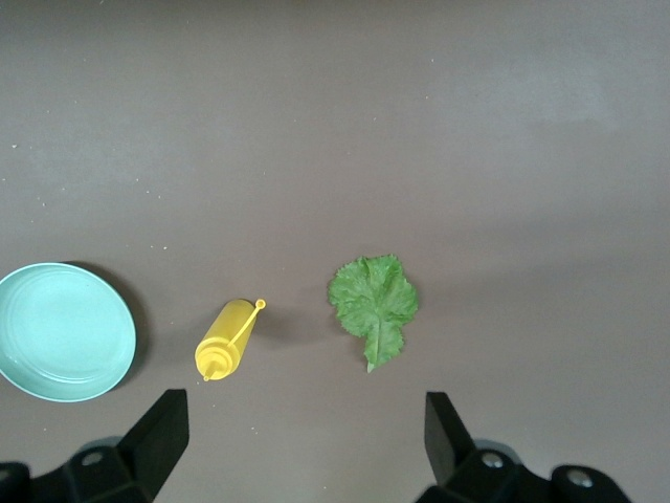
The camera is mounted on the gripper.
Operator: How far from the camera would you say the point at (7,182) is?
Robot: ~52.3 cm
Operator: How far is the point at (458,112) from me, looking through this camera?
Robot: ~53.1 cm
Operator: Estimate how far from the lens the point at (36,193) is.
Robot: ~52.7 cm
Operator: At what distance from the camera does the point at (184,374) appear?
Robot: ~58.6 cm
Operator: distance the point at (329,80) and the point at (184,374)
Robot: ~45.5 cm
